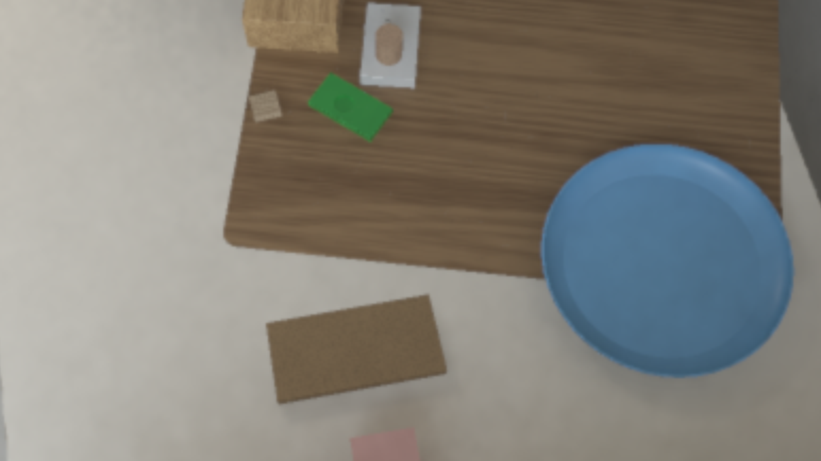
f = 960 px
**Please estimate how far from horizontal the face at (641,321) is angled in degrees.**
0

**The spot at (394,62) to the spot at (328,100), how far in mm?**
76

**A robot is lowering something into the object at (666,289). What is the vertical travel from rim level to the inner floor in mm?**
18

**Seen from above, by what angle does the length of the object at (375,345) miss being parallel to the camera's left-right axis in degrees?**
11

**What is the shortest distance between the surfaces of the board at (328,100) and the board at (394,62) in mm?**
9

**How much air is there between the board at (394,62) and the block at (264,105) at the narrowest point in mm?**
85

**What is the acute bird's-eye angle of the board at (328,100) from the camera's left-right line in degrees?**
33

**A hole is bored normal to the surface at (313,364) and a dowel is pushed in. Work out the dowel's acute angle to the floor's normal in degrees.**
10

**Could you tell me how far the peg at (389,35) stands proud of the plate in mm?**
31

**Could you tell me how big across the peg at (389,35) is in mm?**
27

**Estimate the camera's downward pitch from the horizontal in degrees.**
66

